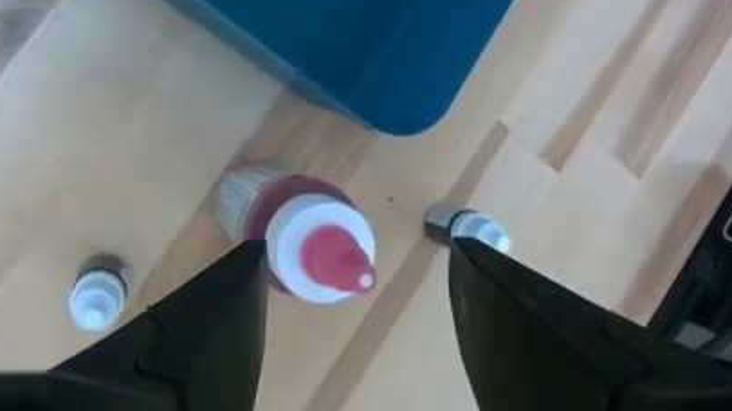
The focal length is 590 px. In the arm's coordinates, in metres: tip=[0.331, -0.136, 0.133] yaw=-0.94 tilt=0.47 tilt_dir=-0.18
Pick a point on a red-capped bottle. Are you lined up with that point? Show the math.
Red-capped bottle: pixel (311, 242)
Where the gripper would land: (294, 236)
Error right in the picture ~ 0.003 m
Error up in the picture ~ -0.001 m
Picture right, in the arm's axes = (cos(yaw), sin(yaw)) = (cos(-0.94), sin(-0.94)) = (0.590, -0.808)
Picture up, in the arm's axes = (-sin(yaw), cos(yaw)) = (0.808, 0.590)
Move = error right * picture right + error up * picture up = 0.003 * (0.590, -0.808) + (-0.001) * (0.808, 0.590) = (0.001, -0.003) m
New position = tip + move = (0.331, -0.136) + (0.001, -0.003) = (0.332, -0.139) m
Distance to move = sqrt(0.001**2 + (-0.003)**2) = 0.003 m
Lined up (within 0.02 m)? 0.003 < 0.02, so yes
